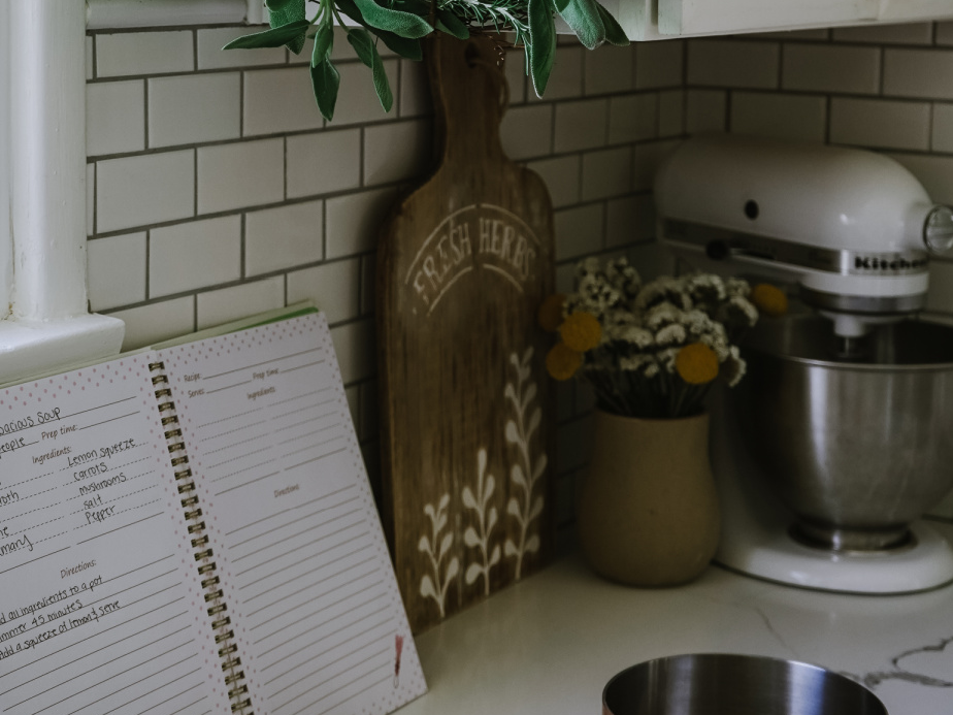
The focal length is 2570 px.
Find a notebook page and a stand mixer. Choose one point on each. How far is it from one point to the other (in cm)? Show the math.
Notebook page: at (83, 620), depth ≈ 128.9 cm
Stand mixer: at (830, 363), depth ≈ 167.4 cm
Difference across the image ≈ 44.5 cm
Depth difference = 167.4 - 128.9 = 38.5 cm
Distance = √(difference across the image² + depth difference²) = √(44.5² + 38.5²) = 58.8 cm
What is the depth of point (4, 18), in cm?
133.6
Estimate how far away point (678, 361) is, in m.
1.655
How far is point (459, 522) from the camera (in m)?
1.626
